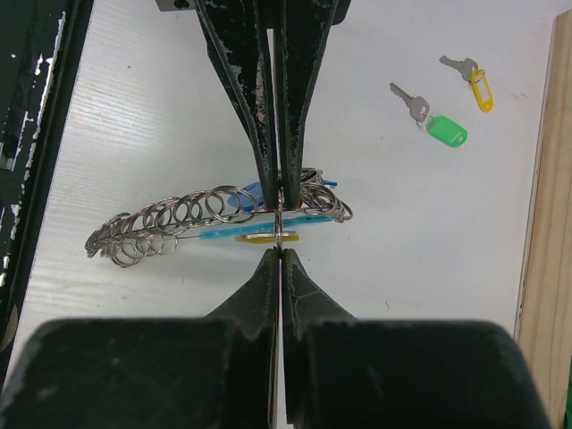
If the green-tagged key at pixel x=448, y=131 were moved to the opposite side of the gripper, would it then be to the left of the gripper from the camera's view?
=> yes
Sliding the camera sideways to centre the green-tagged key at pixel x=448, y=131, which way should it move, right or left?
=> right
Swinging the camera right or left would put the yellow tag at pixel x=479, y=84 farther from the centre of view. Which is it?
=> left
